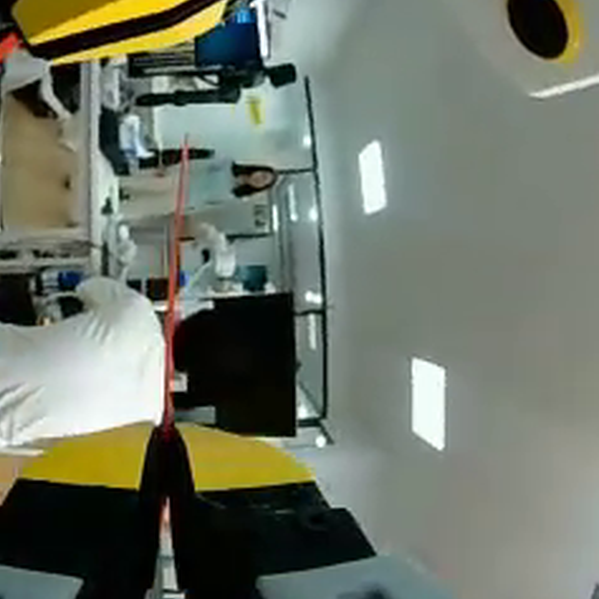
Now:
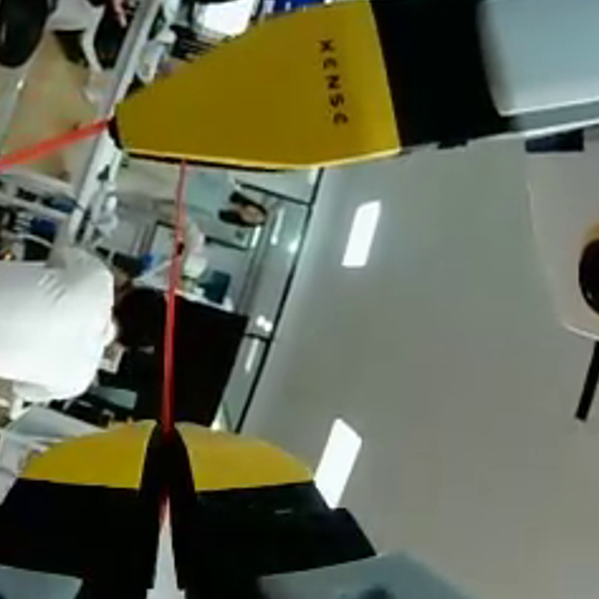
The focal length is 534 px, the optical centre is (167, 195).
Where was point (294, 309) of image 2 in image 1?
[336, 273]
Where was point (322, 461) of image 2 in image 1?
[413, 406]
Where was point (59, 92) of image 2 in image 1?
[38, 149]
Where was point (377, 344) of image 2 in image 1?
[425, 274]
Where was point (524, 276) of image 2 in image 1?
[536, 154]
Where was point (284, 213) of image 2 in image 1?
[293, 187]
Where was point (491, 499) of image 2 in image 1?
[586, 374]
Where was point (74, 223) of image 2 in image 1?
[96, 263]
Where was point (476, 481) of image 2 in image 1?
[565, 363]
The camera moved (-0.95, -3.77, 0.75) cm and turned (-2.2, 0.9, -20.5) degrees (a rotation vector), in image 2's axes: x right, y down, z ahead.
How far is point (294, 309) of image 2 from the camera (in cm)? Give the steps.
Same point in image 1: (336, 273)
Lens distortion: too large to triangulate
Depth ≈ 602.2 cm
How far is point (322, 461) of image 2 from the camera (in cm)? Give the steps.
Same point in image 1: (413, 406)
Lens distortion: too large to triangulate
Depth ≈ 354.8 cm
